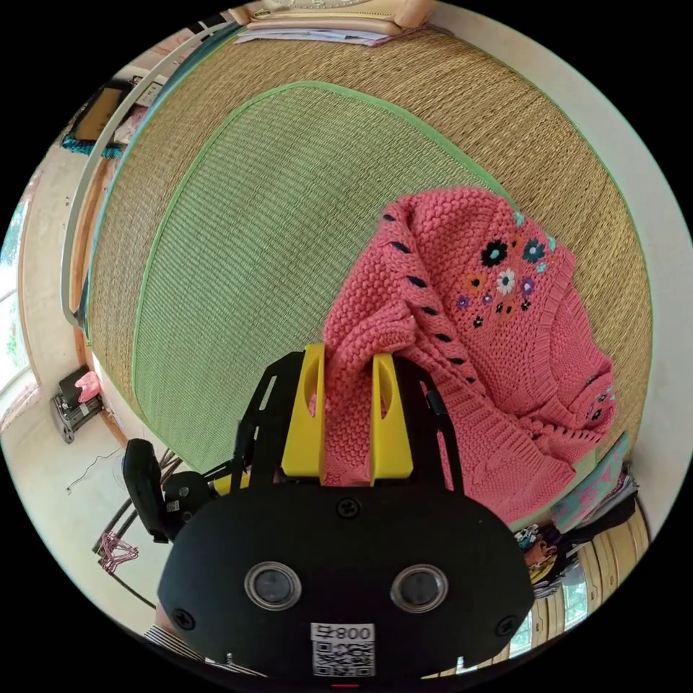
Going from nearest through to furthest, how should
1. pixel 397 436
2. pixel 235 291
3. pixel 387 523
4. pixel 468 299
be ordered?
pixel 387 523, pixel 397 436, pixel 468 299, pixel 235 291

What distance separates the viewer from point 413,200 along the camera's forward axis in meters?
0.119

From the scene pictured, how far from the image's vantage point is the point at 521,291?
13.8 cm

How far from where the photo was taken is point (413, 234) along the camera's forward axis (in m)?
0.123

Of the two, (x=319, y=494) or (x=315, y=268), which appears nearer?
(x=319, y=494)

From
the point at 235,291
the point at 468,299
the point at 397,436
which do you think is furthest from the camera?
the point at 235,291

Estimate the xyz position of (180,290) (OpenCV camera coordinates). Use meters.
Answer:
(-0.212, -0.078, 0.196)

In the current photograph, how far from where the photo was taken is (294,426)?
73 millimetres

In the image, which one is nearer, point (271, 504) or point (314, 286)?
point (271, 504)

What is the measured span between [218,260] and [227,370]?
0.429 feet

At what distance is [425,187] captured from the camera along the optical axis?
128 mm

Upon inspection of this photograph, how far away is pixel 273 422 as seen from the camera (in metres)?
0.073

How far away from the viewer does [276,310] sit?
19.0 cm

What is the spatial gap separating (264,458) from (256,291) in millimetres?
170

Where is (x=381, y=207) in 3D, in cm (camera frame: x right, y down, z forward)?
(2.6, -12.0, 14.3)

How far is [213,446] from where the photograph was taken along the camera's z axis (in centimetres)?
29.2

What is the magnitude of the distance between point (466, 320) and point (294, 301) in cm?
15.2

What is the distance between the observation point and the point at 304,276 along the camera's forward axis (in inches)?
6.89

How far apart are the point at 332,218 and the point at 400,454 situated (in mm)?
176

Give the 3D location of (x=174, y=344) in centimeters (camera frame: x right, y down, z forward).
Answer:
(-25.1, -1.2, 22.6)

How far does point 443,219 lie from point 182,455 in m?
0.582

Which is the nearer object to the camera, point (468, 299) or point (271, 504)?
point (271, 504)
